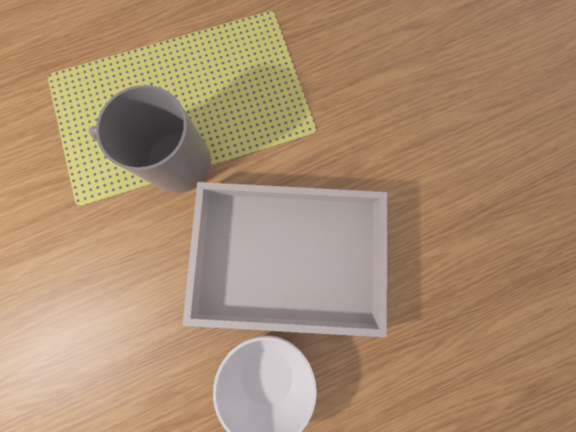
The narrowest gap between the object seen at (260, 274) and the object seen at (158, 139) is 1.0 cm.
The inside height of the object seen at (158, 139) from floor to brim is 10.7 cm.
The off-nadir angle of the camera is 9°.
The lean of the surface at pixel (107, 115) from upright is 2°.
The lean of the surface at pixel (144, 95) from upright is 1°.
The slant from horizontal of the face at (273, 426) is 57°.
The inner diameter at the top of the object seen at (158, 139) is 8.9 cm.
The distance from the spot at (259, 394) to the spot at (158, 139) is 36.4 cm.
